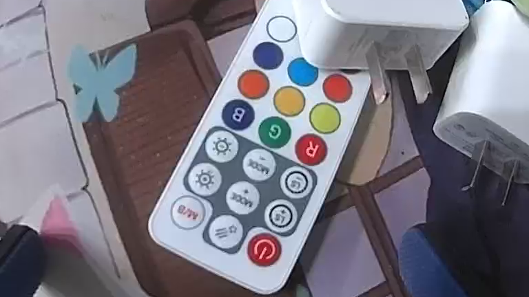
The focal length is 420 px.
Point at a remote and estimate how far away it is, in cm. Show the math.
Location: (261, 144)
Endpoints: (206, 110), (333, 177)
Apparent size = √((333 − 206)² + (177 − 110)²) = 144 px
True size ≈ 3.9 cm
Distance = focal length × true size ÷ apparent size = 420 × 3.9 ÷ 144 = 11.4 cm
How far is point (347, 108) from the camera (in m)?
0.118
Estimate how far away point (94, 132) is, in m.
0.122
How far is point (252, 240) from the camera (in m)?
0.106
